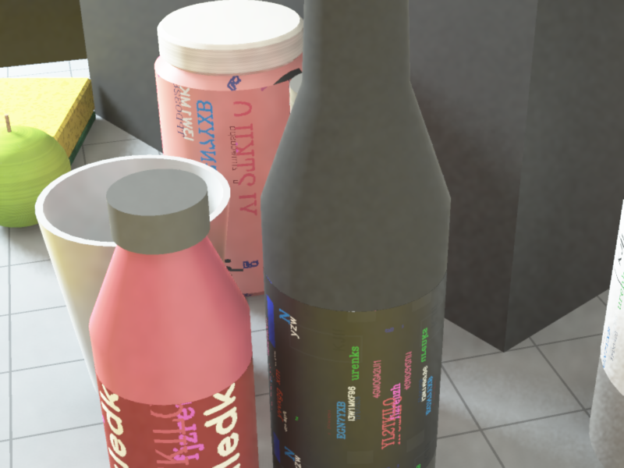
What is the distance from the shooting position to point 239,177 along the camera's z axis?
482mm

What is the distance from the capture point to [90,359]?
0.439 meters

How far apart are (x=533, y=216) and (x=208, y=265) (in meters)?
0.192

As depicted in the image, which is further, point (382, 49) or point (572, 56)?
point (572, 56)

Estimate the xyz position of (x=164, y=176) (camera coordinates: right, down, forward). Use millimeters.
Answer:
(-45, -18, 312)

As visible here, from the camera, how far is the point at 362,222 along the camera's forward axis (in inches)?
11.60

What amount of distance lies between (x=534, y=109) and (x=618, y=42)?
0.056 metres

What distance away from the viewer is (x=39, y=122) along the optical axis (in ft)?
2.109

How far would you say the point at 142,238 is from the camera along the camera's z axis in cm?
29.5

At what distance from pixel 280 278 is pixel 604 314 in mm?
245

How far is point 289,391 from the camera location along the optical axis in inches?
13.19

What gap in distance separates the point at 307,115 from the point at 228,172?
18.9cm

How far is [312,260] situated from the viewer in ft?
0.992

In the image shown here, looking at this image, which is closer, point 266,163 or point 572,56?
point 572,56

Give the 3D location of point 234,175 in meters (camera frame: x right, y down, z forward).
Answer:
(-0.037, -0.027, 0.481)

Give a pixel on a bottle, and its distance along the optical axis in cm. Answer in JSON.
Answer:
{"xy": [171, 333], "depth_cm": 30.3}

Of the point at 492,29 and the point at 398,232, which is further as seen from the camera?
the point at 492,29

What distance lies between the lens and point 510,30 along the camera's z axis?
0.409 metres
